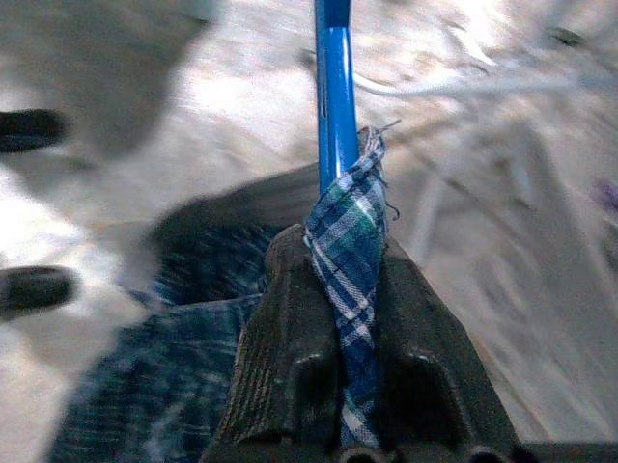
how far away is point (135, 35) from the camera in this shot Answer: 84.2 cm
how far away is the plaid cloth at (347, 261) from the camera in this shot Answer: 6.7 cm
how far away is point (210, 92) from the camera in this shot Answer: 84.9 cm
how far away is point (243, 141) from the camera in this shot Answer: 84.9 cm
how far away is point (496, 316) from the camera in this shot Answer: 102.7 cm
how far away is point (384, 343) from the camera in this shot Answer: 6.0 cm
